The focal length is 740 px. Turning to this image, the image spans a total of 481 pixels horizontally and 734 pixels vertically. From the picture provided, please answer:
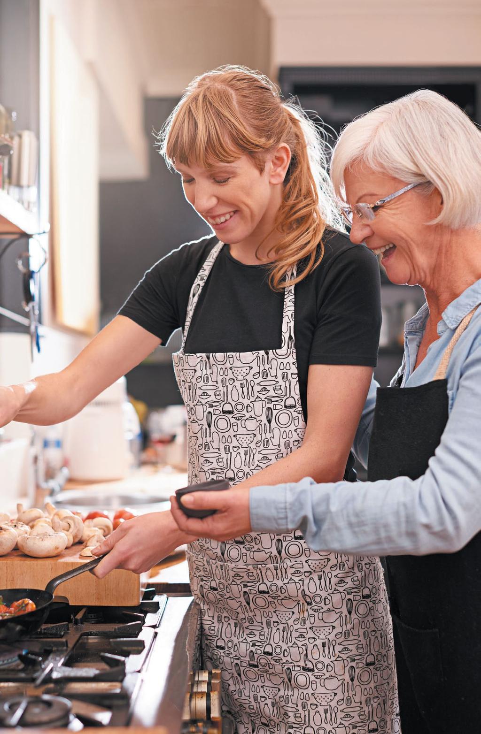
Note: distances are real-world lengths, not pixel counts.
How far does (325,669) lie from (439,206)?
0.72 m

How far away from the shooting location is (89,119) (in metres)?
3.51

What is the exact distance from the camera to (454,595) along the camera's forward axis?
0.95 m

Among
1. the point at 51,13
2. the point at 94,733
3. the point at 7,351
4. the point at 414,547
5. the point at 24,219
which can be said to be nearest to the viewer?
the point at 94,733

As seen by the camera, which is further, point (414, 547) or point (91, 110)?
point (91, 110)

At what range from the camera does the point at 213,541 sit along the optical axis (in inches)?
47.5

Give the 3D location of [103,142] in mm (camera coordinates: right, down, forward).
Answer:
(-837, -1369, 4516)

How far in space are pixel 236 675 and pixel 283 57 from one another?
3270mm

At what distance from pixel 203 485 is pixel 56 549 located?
13.3 inches

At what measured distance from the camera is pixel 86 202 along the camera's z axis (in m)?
3.48

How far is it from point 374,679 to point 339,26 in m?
3.36

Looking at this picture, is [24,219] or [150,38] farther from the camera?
[150,38]

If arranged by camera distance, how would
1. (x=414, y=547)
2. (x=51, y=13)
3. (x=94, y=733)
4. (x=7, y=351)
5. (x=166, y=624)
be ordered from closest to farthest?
(x=94, y=733) < (x=414, y=547) < (x=166, y=624) < (x=7, y=351) < (x=51, y=13)

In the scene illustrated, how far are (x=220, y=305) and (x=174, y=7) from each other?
3.92 m

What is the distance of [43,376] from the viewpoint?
1357 millimetres

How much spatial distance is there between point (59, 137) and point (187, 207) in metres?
1.92

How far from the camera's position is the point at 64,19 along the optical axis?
10.1ft

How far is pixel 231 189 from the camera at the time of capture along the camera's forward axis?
118cm

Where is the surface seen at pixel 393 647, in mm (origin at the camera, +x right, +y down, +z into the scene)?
(256, 469, 1237)

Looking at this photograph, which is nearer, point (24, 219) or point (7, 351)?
point (24, 219)

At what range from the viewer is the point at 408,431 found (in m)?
1.00

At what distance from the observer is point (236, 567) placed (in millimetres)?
1195

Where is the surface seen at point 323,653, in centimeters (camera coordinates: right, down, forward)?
(13, 45, 116)
